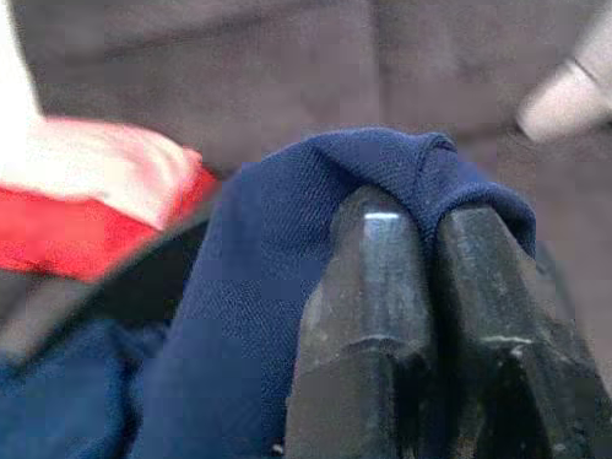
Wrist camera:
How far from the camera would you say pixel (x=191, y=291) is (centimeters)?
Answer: 11.1 cm.
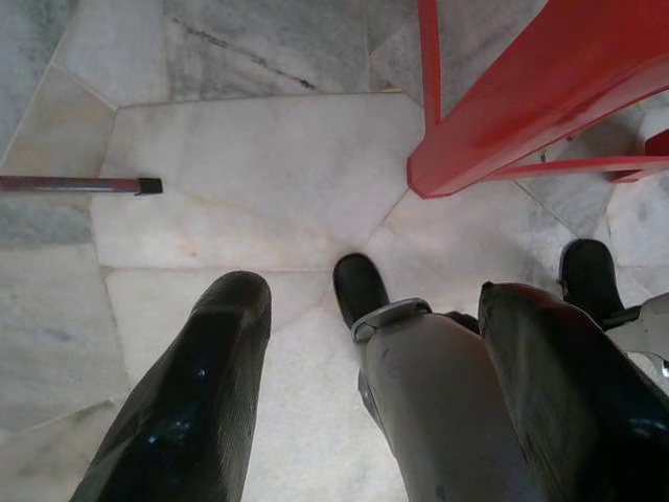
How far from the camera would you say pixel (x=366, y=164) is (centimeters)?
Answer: 62.4 cm.
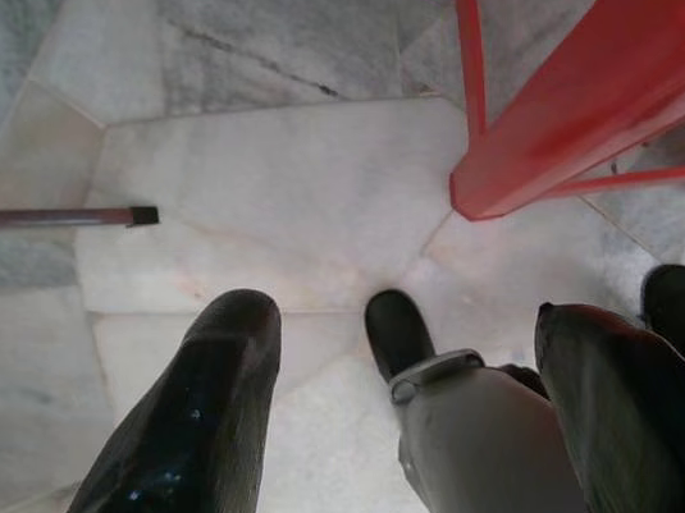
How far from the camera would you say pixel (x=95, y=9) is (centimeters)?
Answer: 64.9 cm.
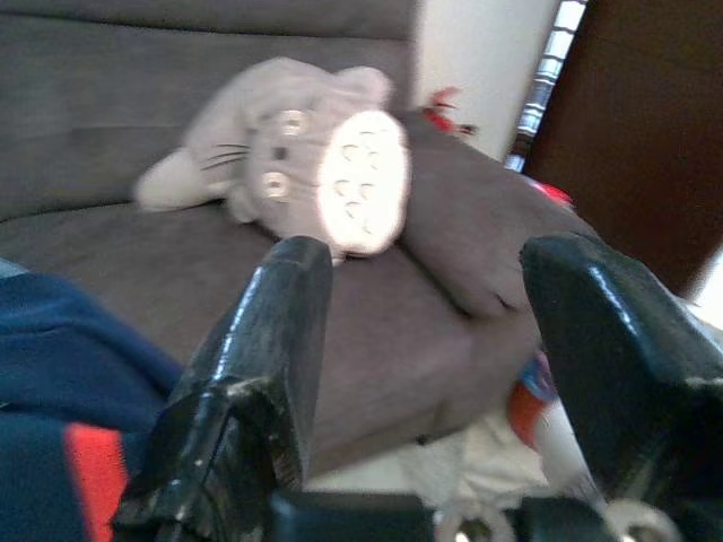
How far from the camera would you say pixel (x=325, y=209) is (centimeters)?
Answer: 72.5 cm.
